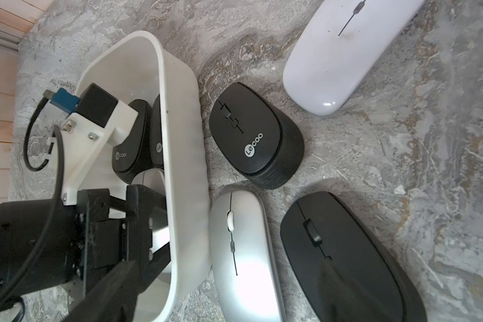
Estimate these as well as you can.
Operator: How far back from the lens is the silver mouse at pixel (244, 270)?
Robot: From the lens, the silver mouse at pixel (244, 270) is about 19.4 centimeters away.
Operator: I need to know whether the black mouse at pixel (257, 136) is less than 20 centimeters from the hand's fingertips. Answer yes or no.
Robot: yes
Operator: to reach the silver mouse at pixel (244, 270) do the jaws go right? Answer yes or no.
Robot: yes
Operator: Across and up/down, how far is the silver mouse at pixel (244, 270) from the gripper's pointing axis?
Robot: To center the silver mouse at pixel (244, 270) on the tool axis, the gripper moves 1.1 centimeters right and 8.9 centimeters down.
